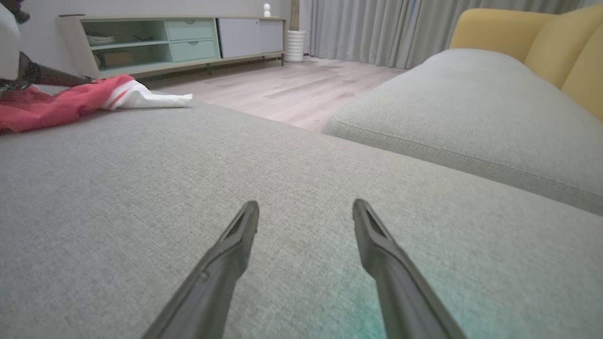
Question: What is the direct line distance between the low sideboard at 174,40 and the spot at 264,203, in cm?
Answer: Roughly 221.8 cm.

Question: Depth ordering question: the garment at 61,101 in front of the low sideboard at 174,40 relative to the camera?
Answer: Yes.

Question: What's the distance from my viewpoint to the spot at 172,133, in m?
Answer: Roughly 0.247 m.

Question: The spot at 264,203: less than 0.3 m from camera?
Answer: Yes.

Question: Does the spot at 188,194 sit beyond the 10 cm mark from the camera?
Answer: Yes.

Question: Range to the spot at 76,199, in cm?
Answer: Roughly 15.3 cm.

